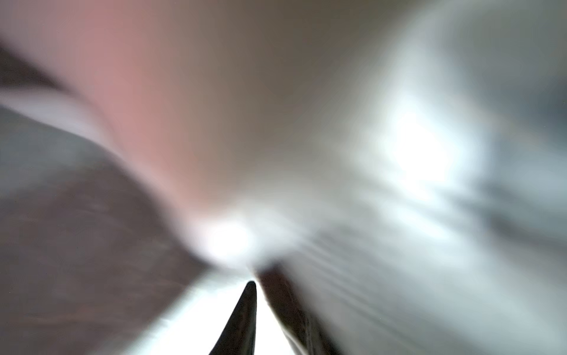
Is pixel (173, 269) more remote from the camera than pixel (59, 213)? yes
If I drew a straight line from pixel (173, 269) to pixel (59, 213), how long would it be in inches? 2.3 in
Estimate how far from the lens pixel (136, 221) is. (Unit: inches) 4.4 in
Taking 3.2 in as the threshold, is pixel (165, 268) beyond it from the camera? yes
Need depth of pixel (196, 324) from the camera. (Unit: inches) 4.6 in
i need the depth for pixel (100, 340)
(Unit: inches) 3.7 in
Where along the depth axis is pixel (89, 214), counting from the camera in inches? 3.9 in
